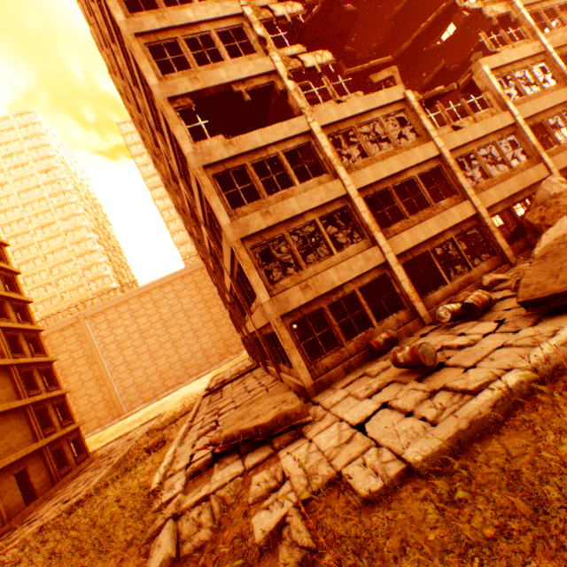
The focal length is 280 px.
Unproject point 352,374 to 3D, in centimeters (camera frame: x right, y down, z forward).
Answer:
(223, 295, 920)

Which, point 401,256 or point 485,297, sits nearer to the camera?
point 485,297

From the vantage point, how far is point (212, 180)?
403 inches

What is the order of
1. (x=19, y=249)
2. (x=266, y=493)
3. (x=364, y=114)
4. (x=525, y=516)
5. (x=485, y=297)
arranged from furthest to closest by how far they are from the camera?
1. (x=19, y=249)
2. (x=364, y=114)
3. (x=485, y=297)
4. (x=266, y=493)
5. (x=525, y=516)

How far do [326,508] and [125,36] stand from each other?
51.5 feet

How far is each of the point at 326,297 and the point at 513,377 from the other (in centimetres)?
600

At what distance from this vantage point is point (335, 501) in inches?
167

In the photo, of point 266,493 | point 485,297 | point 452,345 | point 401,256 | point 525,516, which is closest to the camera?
point 525,516

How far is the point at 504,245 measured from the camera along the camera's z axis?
38.8 ft

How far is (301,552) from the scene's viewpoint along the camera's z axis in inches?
142

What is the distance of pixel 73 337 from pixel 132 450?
38.5m

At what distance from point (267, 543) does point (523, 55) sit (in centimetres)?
2295

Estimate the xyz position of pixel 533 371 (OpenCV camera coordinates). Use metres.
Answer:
(3.94, 1.39, 4.46)

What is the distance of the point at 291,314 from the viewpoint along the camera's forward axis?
9711 millimetres

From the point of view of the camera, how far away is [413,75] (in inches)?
904

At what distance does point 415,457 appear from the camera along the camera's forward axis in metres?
3.98

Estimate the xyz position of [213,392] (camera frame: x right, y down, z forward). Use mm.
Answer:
(-5516, 8607, 22484)

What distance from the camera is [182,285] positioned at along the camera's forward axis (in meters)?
52.9

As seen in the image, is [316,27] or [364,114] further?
[316,27]

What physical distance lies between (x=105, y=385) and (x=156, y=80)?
50.6m

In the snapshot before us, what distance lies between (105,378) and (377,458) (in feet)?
178

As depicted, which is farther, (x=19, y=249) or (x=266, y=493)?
(x=19, y=249)

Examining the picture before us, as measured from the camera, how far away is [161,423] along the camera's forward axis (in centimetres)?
2189
